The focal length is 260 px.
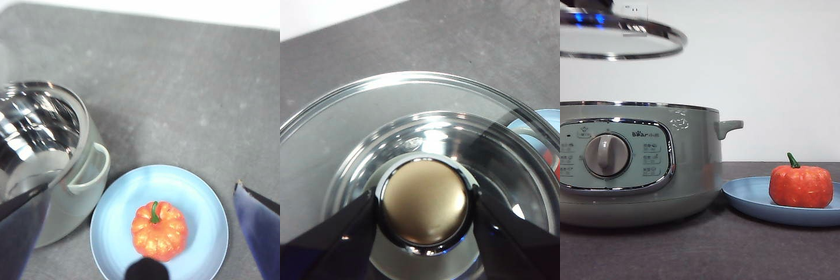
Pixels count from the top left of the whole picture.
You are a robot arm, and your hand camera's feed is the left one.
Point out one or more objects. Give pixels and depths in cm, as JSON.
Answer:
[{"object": "pumpkin", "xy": [159, 230], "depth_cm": 34.5}, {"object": "plate", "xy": [196, 204], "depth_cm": 41.3}]

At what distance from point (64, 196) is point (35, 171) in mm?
172

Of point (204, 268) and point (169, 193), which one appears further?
point (169, 193)

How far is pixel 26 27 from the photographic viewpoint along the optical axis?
811 mm

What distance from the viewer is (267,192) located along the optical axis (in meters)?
0.41

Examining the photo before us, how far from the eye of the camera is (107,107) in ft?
1.87

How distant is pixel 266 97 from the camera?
0.53 m

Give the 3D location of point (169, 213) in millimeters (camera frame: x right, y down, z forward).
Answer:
(40, 100, 356)

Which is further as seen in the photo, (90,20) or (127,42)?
(90,20)

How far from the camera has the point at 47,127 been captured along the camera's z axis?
1.560ft

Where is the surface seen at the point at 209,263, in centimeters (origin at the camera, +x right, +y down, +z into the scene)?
(9.5, 16.8, 35.8)

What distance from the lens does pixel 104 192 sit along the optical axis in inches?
17.61

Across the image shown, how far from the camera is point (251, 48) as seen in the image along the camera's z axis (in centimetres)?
62.4

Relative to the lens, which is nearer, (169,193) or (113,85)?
(169,193)

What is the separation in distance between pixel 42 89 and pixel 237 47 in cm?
46.6

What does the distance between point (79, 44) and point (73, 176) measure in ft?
1.64

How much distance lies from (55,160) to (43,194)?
15.40 inches

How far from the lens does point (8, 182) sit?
1.549 ft
